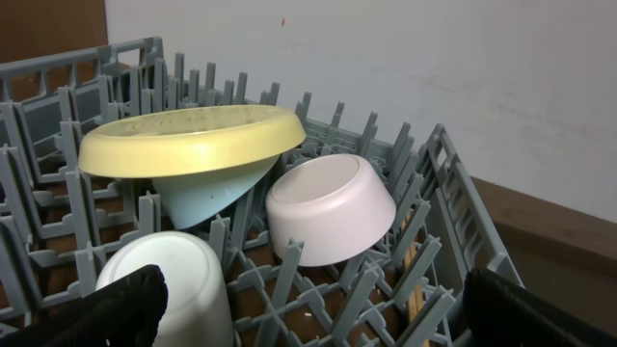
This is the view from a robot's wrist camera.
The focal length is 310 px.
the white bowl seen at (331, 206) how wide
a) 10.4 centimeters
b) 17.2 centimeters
a) 10.4 centimeters
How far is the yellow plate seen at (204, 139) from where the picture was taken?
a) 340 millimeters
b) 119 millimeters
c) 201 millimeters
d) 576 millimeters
c) 201 millimeters
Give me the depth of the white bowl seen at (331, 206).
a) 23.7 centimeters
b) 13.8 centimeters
a) 23.7 centimeters
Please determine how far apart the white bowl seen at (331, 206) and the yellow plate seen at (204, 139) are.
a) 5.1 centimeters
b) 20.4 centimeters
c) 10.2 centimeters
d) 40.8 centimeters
c) 10.2 centimeters
